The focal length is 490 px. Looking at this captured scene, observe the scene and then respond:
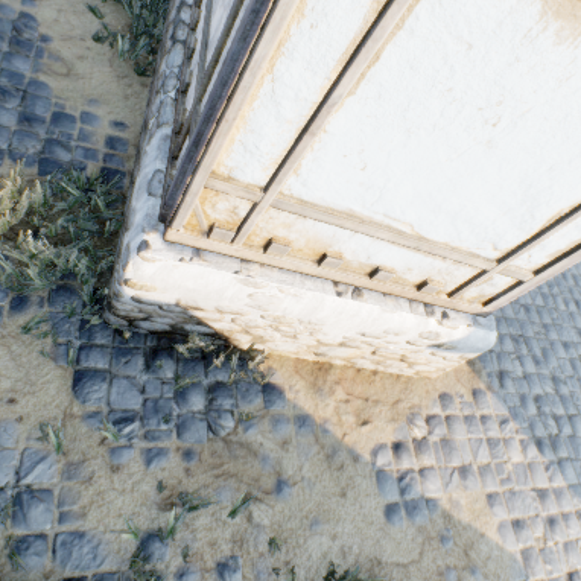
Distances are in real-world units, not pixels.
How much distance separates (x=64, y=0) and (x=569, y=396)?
7.71 m

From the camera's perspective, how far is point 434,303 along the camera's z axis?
424 cm

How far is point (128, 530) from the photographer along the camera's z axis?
3.38 meters

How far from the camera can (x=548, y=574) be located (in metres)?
4.73

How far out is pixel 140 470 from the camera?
3.58 meters

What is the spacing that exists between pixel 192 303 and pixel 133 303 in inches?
16.8

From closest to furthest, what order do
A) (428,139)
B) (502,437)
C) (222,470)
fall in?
(428,139)
(222,470)
(502,437)

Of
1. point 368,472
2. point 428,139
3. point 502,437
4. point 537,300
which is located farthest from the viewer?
point 537,300

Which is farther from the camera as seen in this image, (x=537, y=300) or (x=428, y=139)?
(x=537, y=300)

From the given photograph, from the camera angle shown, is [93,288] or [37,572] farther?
[93,288]

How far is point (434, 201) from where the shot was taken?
10.3 ft

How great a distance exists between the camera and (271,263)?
3623mm

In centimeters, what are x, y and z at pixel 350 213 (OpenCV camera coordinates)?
(41, -52, 321)

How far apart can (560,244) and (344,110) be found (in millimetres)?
2162

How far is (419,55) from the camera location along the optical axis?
86.7 inches

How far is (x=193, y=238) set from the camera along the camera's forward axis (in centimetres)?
332

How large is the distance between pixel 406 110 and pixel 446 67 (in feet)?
0.96

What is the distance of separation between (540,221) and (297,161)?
1839 mm

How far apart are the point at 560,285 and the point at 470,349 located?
12.3 feet

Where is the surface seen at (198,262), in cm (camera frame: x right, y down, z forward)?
(-63, -21, 338)

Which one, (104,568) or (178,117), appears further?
(178,117)

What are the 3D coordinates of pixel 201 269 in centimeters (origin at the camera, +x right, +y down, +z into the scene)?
(-61, -15, 339)

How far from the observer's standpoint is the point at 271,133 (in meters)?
2.59
